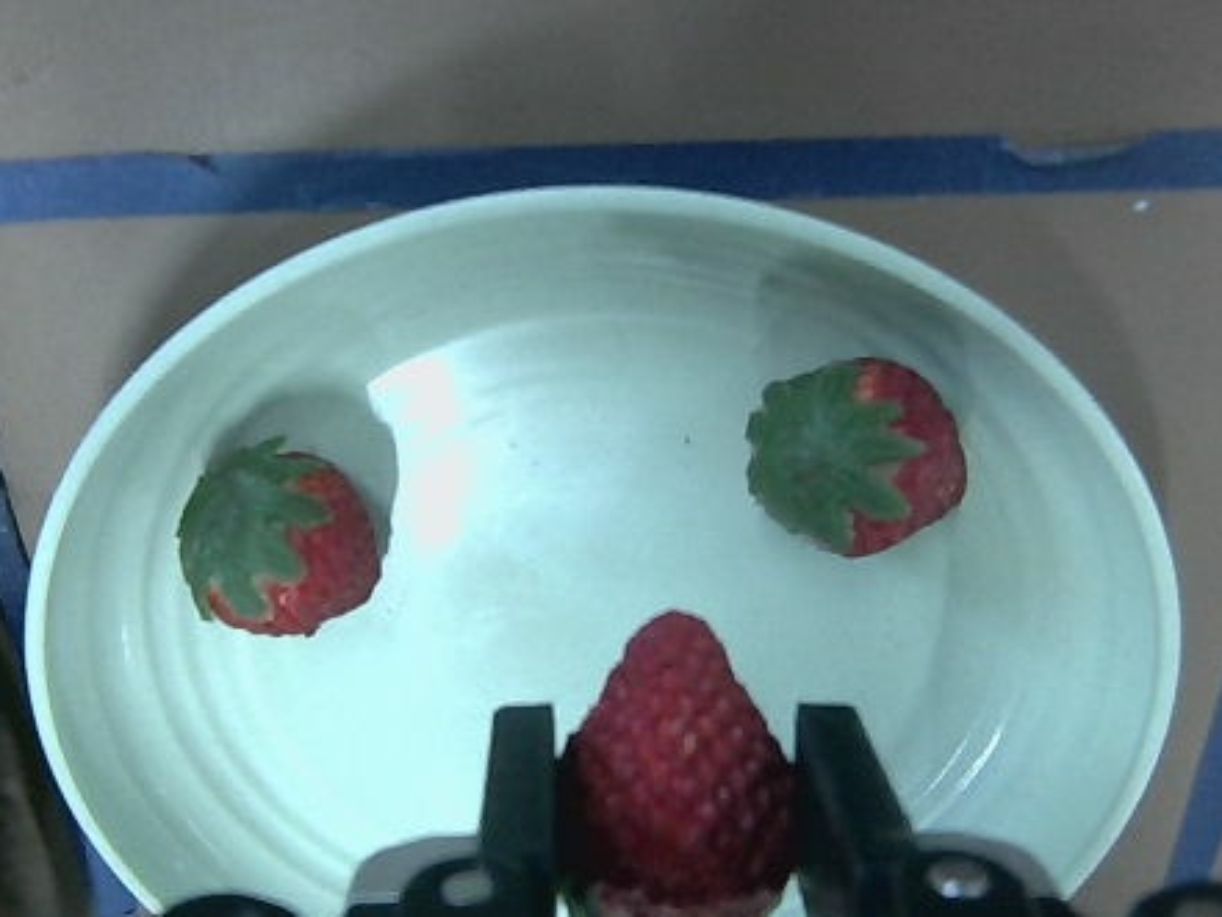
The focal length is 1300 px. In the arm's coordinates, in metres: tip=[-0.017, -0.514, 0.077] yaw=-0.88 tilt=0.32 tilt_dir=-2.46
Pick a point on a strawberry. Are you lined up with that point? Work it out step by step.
Strawberry: pixel (671, 810)
Where the gripper would land: (680, 775)
Error right in the image ≈ -0.001 m
Error up in the image ≈ 0.008 m (as if seen from straight overhead; perspective puts the point's pixel below the landing spot)
Image right, in the arm's axes = (cos(yaw), sin(yaw)) = (cos(-0.88), sin(-0.88)) = (0.637, -0.771)
Image up, in the arm's axes = (-sin(yaw), cos(yaw)) = (0.771, 0.637)
Move = error right × image right + error up × image up = -0.001 × (0.637, -0.771) + 0.008 × (0.771, 0.637) = (0.006, 0.006) m
Goal = tip + move = (-0.017, -0.514) + (0.006, 0.006) = (-0.011, -0.508) m
Length of the move = √(0.006² + 0.006²) = 0.008 m
Lined up (within 0.02 m)? 0.008 < 0.02, so yes
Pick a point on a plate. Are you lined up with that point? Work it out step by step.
Plate: pixel (530, 369)
Where the gripper would land: (680, 775)
Error right in the image ≈ -0.020 m
Error up in the image ≈ 0.021 m
Image right, in the arm's axes = (cos(yaw), sin(yaw)) = (cos(-0.88), sin(-0.88)) = (0.637, -0.771)
Image up, in the arm's axes = (-sin(yaw), cos(yaw)) = (0.771, 0.637)
Move = error right × image right + error up × image up = -0.020 × (0.637, -0.771) + 0.021 × (0.771, 0.637) = (0.003, 0.029) m
Goal = tip + move = (-0.017, -0.514) + (0.003, 0.029) = (-0.014, -0.485) m
Length of the move = √(0.003² + 0.029²) = 0.029 m
Lined up (within 0.02 m)? 0.029 ≥ 0.02, so no
